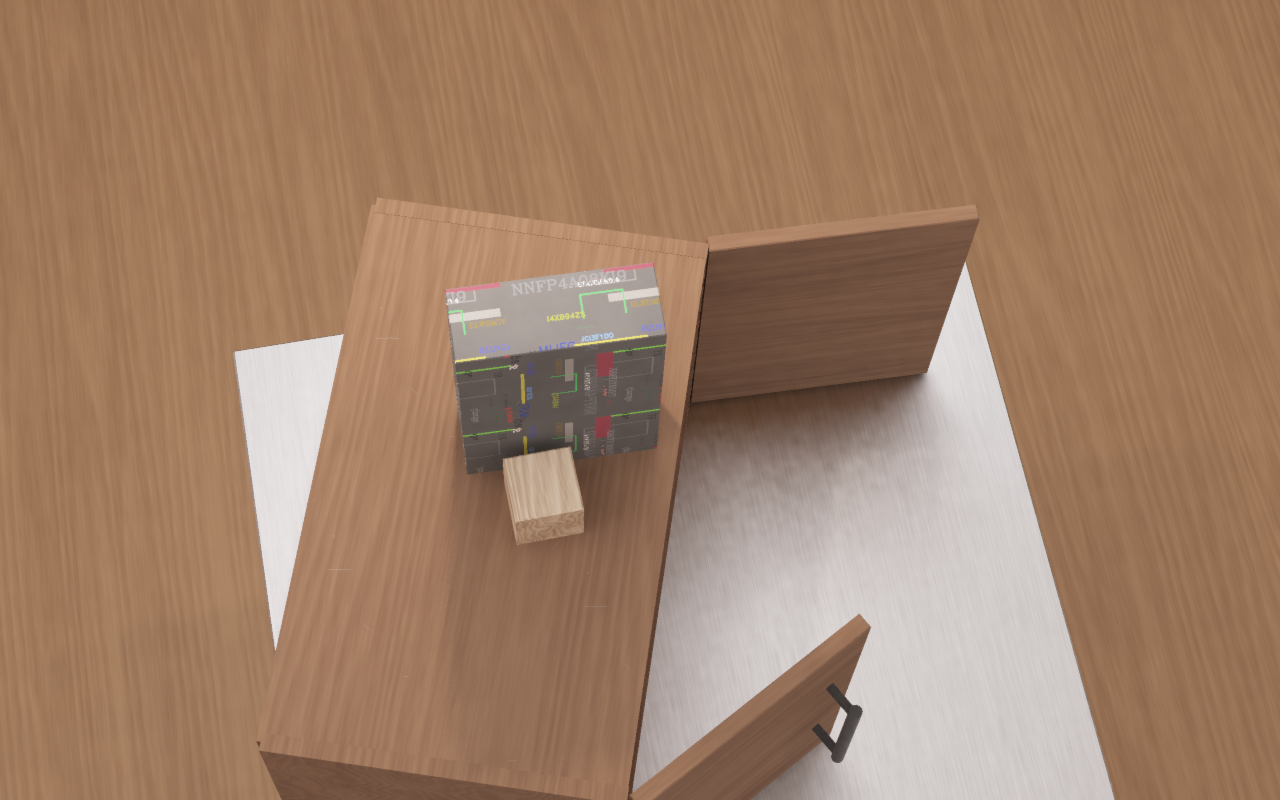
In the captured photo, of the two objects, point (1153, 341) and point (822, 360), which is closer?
point (822, 360)

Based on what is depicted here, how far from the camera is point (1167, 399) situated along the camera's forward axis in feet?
10.003

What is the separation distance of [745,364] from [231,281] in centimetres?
116.1

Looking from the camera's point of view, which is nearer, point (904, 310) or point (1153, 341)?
point (904, 310)

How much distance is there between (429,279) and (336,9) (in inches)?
57.80

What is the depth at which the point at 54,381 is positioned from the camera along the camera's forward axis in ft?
9.889

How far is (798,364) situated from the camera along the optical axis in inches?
84.02

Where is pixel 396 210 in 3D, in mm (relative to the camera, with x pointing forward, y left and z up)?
(1903, 199, 155)

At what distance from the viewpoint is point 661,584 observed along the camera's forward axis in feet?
6.870

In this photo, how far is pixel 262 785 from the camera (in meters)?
2.809

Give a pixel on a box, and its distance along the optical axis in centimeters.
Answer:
[558,364], 165.0 centimeters

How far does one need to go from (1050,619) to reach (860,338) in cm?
30.7

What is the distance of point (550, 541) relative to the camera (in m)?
1.792

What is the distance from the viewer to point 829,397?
2188 millimetres

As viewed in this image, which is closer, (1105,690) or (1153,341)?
(1105,690)

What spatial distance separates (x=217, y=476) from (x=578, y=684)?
1322 mm

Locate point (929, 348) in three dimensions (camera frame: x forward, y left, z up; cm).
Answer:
(214.5, -26.7, 4.7)

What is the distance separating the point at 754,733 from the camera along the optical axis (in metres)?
1.785
